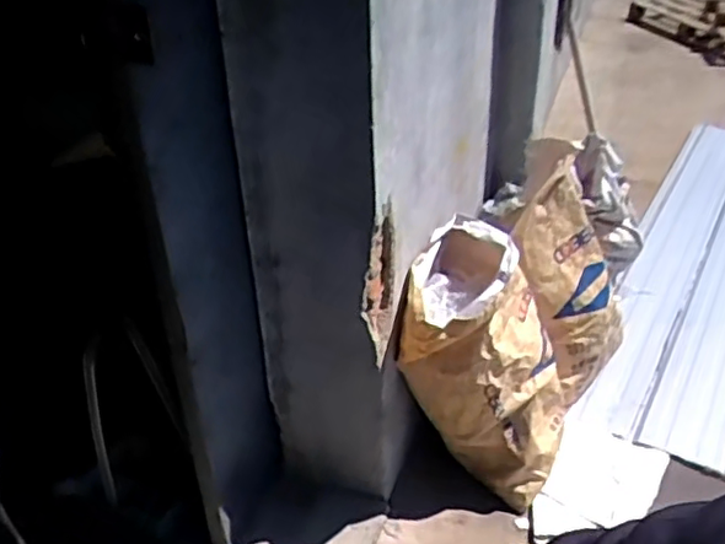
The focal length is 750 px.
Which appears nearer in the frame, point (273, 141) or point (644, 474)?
point (273, 141)

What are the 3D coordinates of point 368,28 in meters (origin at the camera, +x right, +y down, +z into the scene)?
(0.009, -0.386, 1.182)

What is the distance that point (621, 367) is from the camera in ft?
7.165

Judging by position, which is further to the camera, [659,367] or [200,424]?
[659,367]

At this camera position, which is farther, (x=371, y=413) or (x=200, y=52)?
(x=371, y=413)

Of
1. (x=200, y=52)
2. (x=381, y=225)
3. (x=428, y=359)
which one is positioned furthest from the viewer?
(x=428, y=359)

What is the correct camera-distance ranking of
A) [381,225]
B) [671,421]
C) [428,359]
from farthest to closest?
[671,421]
[428,359]
[381,225]

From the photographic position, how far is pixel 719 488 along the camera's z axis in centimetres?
182.1

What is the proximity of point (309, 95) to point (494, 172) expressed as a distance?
46.20 inches

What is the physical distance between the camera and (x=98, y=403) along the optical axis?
160.2cm

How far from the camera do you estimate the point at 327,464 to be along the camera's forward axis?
1726mm

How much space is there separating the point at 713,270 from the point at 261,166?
1.833 metres

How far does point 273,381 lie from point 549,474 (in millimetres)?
686

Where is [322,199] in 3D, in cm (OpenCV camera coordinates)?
(-7.5, -13.7, 140.8)

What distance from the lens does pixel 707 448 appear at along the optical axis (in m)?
1.941

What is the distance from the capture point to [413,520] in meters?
1.703

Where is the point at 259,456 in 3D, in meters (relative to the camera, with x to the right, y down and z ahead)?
(-0.228, 0.409, 1.655)

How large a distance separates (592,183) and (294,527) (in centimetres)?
150.9

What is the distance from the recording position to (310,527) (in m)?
1.726

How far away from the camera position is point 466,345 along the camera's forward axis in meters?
1.525

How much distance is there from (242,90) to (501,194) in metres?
1.217

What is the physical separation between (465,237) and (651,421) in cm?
76.0

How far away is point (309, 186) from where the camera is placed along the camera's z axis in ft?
4.550
